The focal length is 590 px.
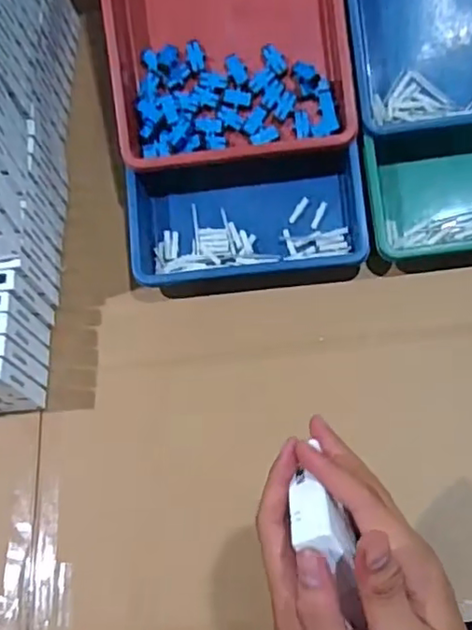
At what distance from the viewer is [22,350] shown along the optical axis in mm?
579

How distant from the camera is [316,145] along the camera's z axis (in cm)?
62.5

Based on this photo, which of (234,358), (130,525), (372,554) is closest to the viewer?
(372,554)

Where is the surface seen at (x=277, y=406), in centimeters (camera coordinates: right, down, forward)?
(4.4, 9.6, 60.7)

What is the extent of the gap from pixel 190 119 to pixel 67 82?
0.669 ft

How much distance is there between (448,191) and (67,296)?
421mm

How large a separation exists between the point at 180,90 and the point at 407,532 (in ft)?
1.681

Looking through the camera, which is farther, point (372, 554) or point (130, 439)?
point (130, 439)

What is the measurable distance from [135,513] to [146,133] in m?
0.381

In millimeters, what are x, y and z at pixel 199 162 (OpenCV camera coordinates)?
(-35, -156, 646)

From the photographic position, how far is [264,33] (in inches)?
25.30

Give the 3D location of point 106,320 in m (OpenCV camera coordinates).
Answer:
(-0.132, 0.008, 0.641)

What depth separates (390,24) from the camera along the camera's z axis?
2.064 feet

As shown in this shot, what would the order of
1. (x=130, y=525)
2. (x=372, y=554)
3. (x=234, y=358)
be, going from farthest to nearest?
(x=234, y=358), (x=130, y=525), (x=372, y=554)

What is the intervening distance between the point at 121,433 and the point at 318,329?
0.732 ft

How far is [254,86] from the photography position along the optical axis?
64.0 cm

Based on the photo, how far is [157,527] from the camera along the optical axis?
0.555 metres

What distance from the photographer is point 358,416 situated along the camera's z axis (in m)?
0.605

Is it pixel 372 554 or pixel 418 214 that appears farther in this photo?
pixel 418 214

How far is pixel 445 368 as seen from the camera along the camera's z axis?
59.0cm

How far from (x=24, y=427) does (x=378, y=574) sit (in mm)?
431

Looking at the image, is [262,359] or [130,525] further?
[262,359]

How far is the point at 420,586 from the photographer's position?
28.3 cm
